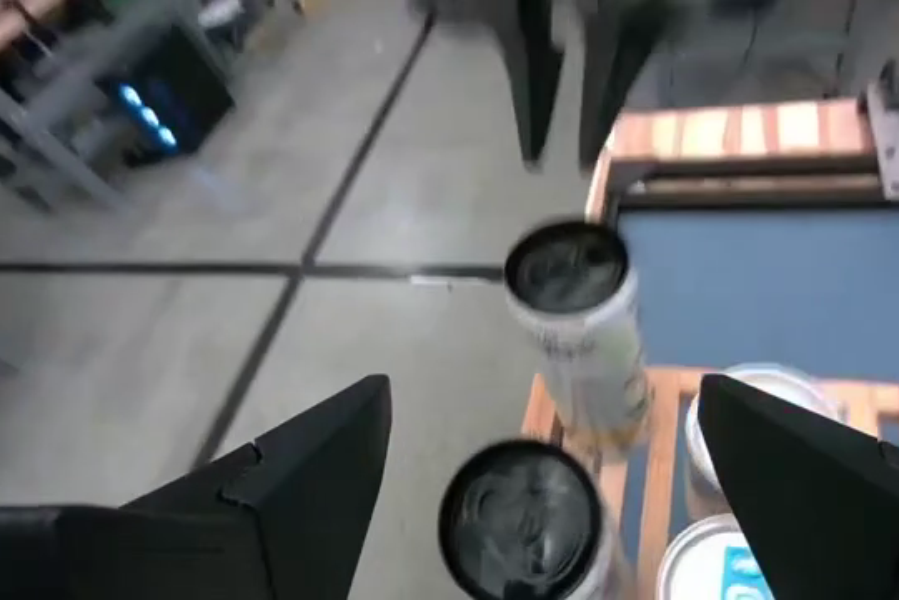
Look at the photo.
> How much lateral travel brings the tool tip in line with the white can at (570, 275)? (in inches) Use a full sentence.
Centering the tool tip on the white can at (570, 275) calls for a sideways translation of 0.8 inches right.
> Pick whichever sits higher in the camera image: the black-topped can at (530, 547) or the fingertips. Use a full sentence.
The fingertips are higher in the camera image.
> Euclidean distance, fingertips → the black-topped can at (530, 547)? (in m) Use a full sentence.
The gap between the jaw tips and the black-topped can at (530, 547) is about 0.077 meters.
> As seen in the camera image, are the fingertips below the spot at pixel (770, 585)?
No.
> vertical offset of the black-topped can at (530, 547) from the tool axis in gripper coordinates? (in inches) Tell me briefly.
It's 2.7 inches down in the gripper's frame.
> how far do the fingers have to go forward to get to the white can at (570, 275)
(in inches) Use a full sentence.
Ignoring sideways offset, the white can at (570, 275) is ahead of the fingertips along the gripper's pointing direction by 4.8 inches.
